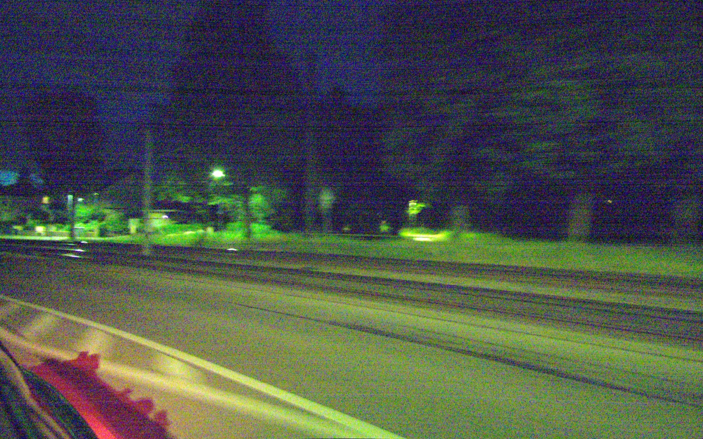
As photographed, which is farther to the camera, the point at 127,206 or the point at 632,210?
the point at 127,206

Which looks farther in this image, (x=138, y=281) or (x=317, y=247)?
(x=317, y=247)

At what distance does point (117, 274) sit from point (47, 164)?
26.7 metres

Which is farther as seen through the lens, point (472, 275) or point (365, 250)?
point (365, 250)

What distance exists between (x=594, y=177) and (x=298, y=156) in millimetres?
17042

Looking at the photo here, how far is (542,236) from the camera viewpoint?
2476 cm

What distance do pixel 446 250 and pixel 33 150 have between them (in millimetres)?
34144

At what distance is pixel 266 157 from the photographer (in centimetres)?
2154

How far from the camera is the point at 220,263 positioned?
49.0ft

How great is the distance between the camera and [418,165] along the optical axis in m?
17.1

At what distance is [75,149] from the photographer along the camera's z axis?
30.9 meters

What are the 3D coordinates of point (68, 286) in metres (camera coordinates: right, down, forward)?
(-6.95, 1.66, 9.14)

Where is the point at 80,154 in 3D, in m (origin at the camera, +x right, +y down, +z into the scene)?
(-23.50, -5.43, 32.28)

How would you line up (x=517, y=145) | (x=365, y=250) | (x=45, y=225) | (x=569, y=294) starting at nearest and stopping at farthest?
1. (x=569, y=294)
2. (x=517, y=145)
3. (x=365, y=250)
4. (x=45, y=225)

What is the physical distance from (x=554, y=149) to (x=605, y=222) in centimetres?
1439

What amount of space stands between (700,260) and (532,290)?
791 centimetres

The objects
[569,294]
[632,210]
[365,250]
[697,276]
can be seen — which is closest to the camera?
[569,294]

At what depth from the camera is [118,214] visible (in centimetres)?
5316

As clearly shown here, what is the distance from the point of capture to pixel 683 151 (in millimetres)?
12456

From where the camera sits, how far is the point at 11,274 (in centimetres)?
1157

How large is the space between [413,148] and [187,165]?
1435cm

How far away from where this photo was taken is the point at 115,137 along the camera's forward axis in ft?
55.9

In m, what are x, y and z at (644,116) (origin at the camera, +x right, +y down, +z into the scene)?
(9.36, -3.09, 11.45)
